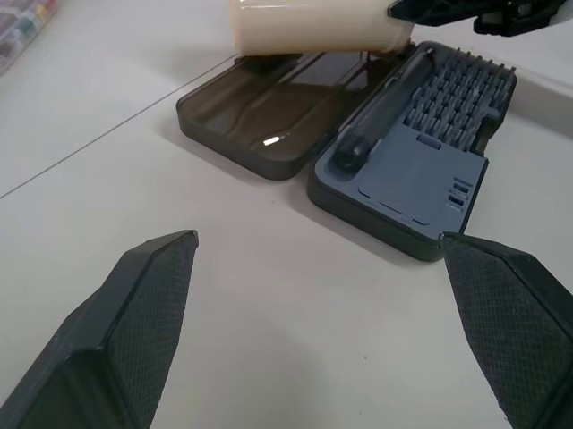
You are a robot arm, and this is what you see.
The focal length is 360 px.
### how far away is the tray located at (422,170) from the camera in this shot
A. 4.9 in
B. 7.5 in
B.

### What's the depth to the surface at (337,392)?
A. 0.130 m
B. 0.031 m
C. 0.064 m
A.

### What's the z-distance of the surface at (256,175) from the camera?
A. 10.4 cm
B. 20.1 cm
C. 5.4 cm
B.

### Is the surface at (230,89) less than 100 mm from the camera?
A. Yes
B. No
B.

